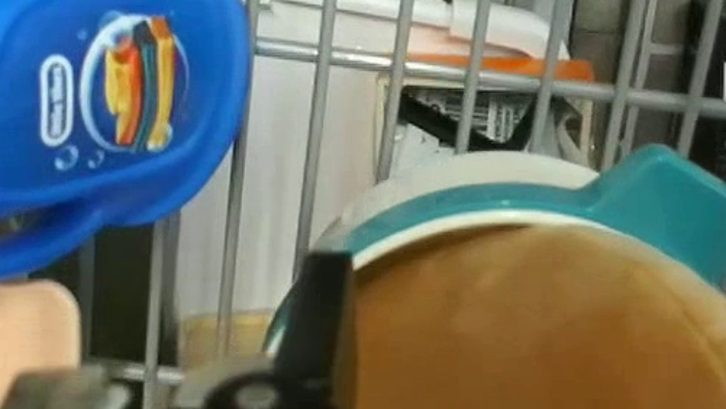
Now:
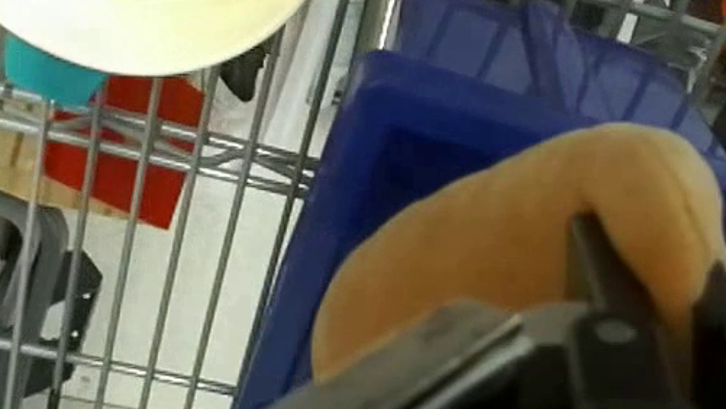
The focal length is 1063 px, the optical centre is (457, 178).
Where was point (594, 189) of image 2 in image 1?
moved
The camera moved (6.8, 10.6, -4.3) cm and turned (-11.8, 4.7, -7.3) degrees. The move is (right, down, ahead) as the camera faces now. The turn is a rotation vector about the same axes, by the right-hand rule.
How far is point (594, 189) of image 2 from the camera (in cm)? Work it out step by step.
Match in image 1: it moved, so can't triangulate
Depth ~ 16.6 cm
